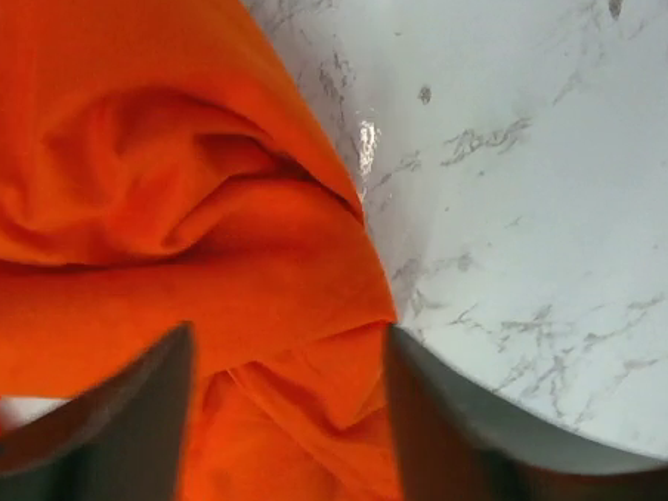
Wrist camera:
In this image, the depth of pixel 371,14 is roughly 22.9 cm.
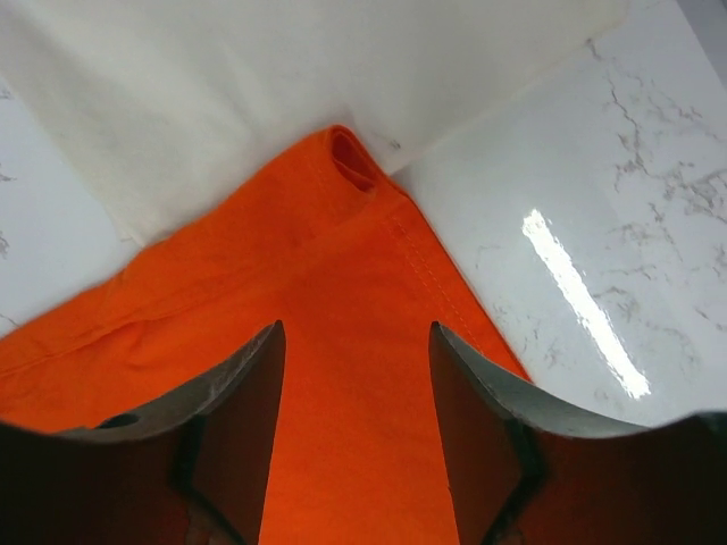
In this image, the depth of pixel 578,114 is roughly 18.3 cm.
